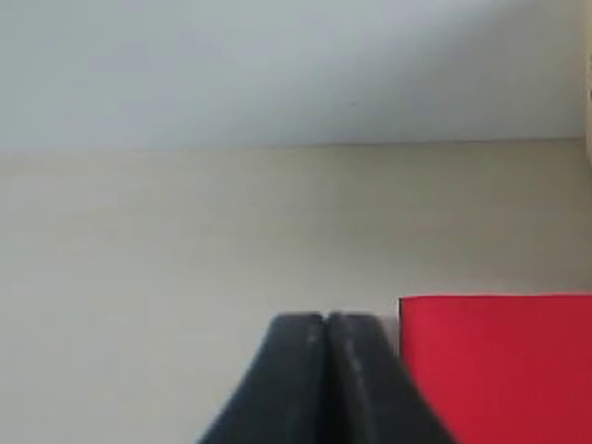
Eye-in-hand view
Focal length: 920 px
[request] Not the pixel distance, the real one: how far is the surface at (40, 107) from the surface at (96, 296) (centimeters)?
[reply] 22.5 cm
[request] distance from camera to the surface at (40, 107) (centimeters)?
[reply] 70.8 cm
[request] Is the camera more than 20 cm away from the surface at (68, 383)? (Y/N)
[reply] Y
[request] Let me know the depth of the surface at (115, 107). Use centimeters.
[reply] 70.4 cm
